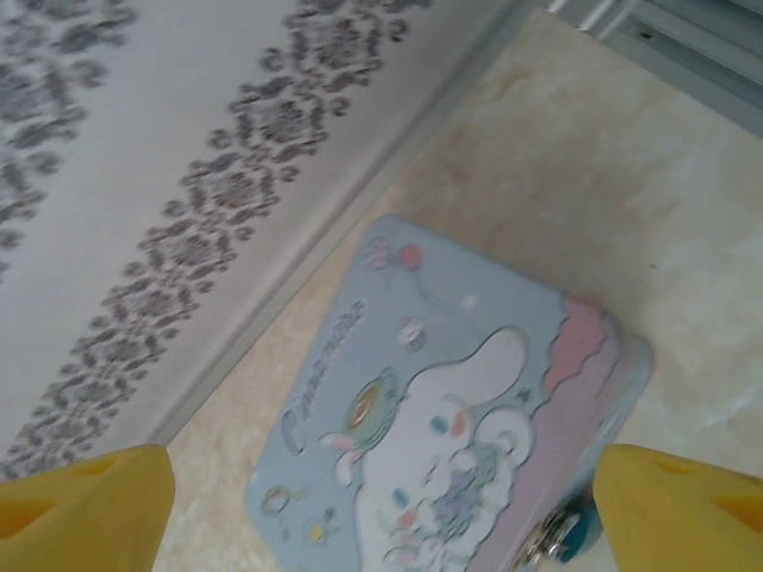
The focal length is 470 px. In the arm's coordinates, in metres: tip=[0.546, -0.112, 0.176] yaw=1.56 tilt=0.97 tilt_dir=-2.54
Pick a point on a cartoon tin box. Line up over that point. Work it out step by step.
Cartoon tin box: pixel (417, 358)
Where the gripper would land: (551, 451)
Offset right in the image ≈ -0.052 m
Offset up in the image ≈ 0.036 m
Image right, in the arm's axes = (cos(yaw), sin(yaw)) = (cos(1.56), sin(1.56)) = (0.011, 1.000)
Image up, in the arm's axes = (-sin(yaw), cos(yaw)) = (-1.000, 0.011)
Move = offset right × image right + offset up × image up = -0.052 × (0.011, 1.000) + 0.036 × (-1.000, 0.011) = (-0.037, -0.052) m
Target = tip + move = (0.546, -0.112) + (-0.037, -0.052) = (0.509, -0.164) m
Length of the move = √((-0.037)² + (-0.052)²) = 0.064 m
Lined up before moving (within 0.02 m)? 0.064 ≥ 0.02, so no
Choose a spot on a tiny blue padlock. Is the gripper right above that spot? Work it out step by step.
Tiny blue padlock: pixel (570, 534)
Where the gripper would land: (551, 451)
Offset right in the image ≈ -0.015 m, after correcting for the viewing angle (in raw pixels, the point is right of the landing spot)
Offset up in the image ≈ -0.035 m
Image right, in the arm's axes = (cos(yaw), sin(yaw)) = (cos(1.56), sin(1.56)) = (0.011, 1.000)
Image up, in the arm's axes = (-sin(yaw), cos(yaw)) = (-1.000, 0.011)
Move = offset right × image right + offset up × image up = -0.015 × (0.011, 1.000) + (-0.035) × (-1.000, 0.011) = (0.035, -0.015) m
Target = tip + move = (0.546, -0.112) + (0.035, -0.015) = (0.581, -0.127) m
Length of the move = √(0.035² + (-0.015)²) = 0.038 m
Lined up (within 0.02 m)? 0.038 ≥ 0.02, so no
